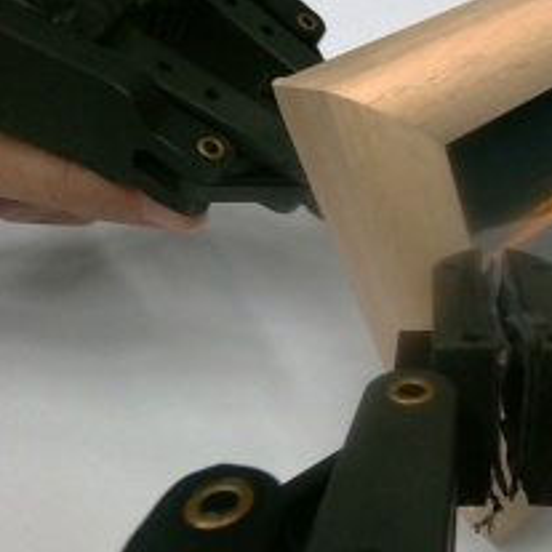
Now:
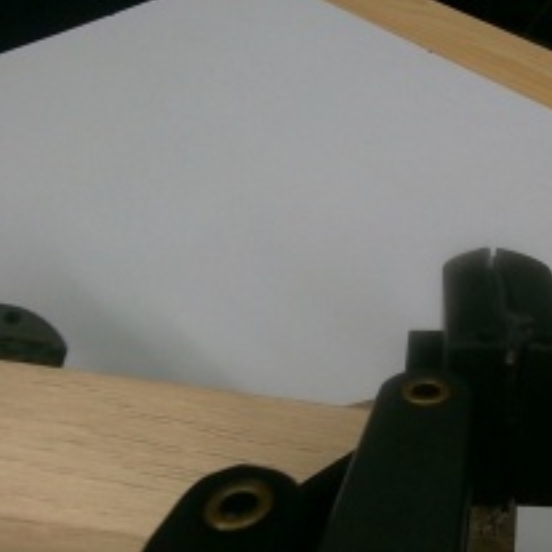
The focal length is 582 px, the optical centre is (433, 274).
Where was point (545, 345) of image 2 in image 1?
on the gripper
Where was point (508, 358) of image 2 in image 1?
on the gripper
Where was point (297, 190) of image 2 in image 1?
out of view
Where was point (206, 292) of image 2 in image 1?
hidden
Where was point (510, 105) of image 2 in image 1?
out of view
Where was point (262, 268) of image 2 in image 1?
hidden
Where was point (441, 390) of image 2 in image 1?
on the gripper
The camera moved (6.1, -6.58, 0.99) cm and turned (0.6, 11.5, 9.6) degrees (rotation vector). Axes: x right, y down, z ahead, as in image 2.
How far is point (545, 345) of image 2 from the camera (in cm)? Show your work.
Match in image 1: it moves with the camera, so can't triangulate
Depth ~ 7.8 cm
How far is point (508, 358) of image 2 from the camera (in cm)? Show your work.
Match in image 1: it moves with the camera, so can't triangulate
Depth ~ 7.8 cm
